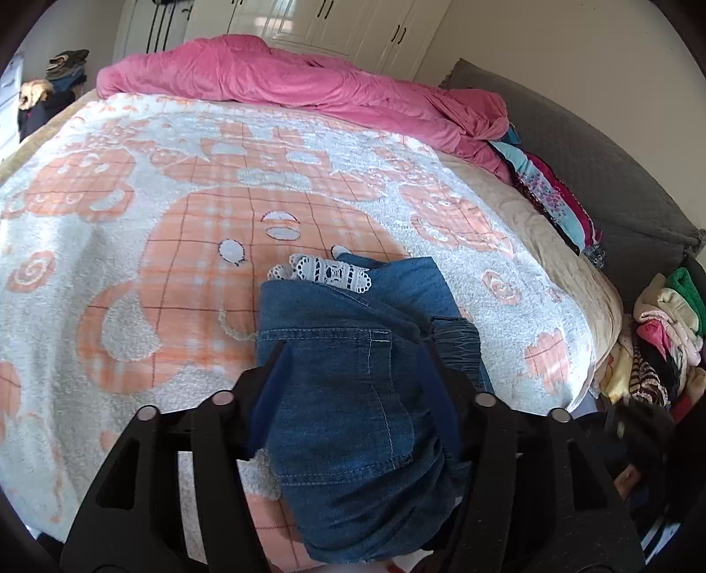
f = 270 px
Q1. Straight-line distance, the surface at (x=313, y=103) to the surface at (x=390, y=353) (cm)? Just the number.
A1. 77

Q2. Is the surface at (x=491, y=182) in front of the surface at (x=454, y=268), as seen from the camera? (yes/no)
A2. no

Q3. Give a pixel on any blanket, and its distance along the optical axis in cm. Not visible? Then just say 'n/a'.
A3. (x=133, y=221), 21 cm

